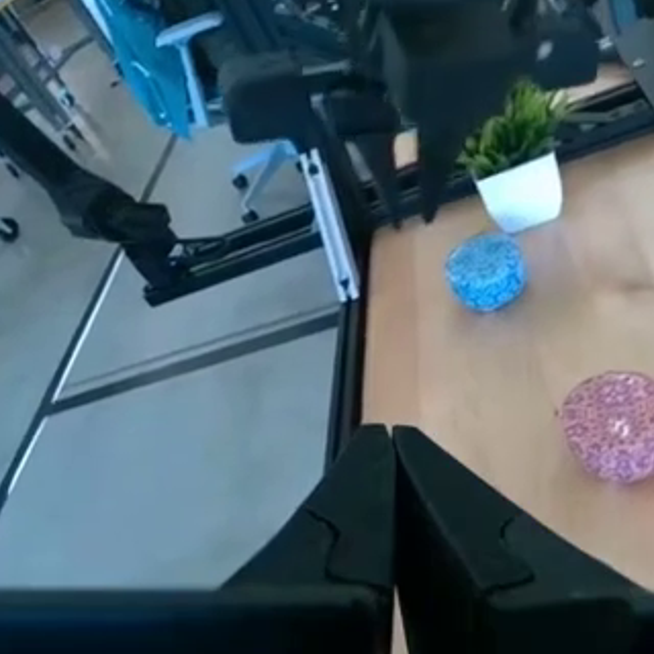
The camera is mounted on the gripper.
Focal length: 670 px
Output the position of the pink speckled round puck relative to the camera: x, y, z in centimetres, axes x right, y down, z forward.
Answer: (16.5, 3.9, 38.3)
